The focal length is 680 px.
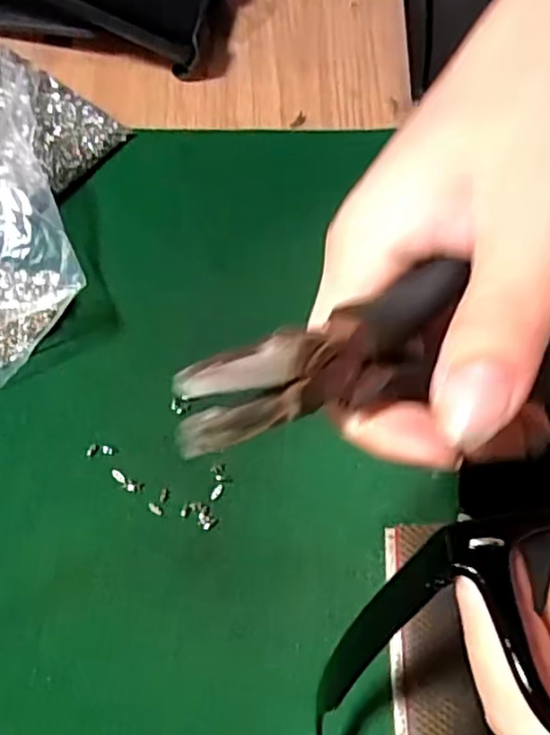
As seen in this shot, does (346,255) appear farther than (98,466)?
No

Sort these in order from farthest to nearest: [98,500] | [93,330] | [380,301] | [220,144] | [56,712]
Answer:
[220,144]
[93,330]
[98,500]
[56,712]
[380,301]

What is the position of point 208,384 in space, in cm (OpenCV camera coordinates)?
(-1.4, 0.4, 14.3)

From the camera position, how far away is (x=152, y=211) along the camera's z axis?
338mm

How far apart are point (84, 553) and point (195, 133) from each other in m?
0.218

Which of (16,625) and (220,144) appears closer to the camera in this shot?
(16,625)

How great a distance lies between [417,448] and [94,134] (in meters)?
0.247

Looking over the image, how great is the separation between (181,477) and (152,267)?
10.4 centimetres

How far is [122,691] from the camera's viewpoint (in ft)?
0.778

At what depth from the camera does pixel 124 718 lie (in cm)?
23.3

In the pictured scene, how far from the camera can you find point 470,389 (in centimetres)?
15.0

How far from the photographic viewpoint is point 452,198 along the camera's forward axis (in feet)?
0.528

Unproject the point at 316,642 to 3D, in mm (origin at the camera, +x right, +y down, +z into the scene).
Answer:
(16, 107, 256)

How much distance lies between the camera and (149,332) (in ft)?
1.006

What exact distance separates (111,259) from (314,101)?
0.135 meters

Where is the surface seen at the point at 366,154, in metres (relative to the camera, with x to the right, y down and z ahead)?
(0.041, -0.100, 0.362)

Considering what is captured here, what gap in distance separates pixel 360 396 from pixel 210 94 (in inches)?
10.15

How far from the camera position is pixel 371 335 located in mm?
161

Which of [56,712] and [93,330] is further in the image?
[93,330]

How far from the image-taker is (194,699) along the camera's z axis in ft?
0.790

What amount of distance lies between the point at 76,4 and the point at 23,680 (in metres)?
0.304

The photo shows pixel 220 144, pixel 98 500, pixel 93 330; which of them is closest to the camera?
pixel 98 500

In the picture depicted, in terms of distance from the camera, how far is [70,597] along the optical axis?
0.815 feet
